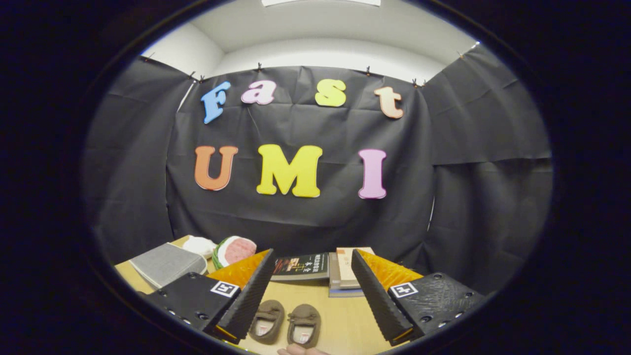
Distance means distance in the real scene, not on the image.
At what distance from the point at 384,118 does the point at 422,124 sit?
29.6 cm

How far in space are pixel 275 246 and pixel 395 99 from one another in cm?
136.1

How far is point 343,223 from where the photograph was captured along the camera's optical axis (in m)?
0.839

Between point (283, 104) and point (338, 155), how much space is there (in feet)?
1.697

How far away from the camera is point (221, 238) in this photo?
2.658 ft

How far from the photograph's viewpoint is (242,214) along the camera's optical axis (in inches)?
33.00

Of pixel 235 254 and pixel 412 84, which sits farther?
pixel 412 84

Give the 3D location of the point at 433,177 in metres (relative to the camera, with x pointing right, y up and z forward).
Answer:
(0.722, 0.022, 0.822)

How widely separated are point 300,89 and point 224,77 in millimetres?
777

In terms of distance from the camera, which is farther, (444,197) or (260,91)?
(260,91)

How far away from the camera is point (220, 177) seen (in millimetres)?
859

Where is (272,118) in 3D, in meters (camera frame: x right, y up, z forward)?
(-0.287, 0.434, 0.870)

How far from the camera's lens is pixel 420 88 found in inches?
34.73

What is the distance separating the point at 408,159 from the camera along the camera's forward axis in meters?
0.867

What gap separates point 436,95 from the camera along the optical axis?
0.722 metres

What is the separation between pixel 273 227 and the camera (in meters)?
0.830

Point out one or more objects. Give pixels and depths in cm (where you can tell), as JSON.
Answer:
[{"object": "watermelon-slice toy", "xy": [234, 250], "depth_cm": 53.4}, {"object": "dark-covered book", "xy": [301, 266], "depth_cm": 53.1}, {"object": "wooden table", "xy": [345, 315]}]

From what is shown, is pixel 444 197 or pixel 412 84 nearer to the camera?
pixel 444 197
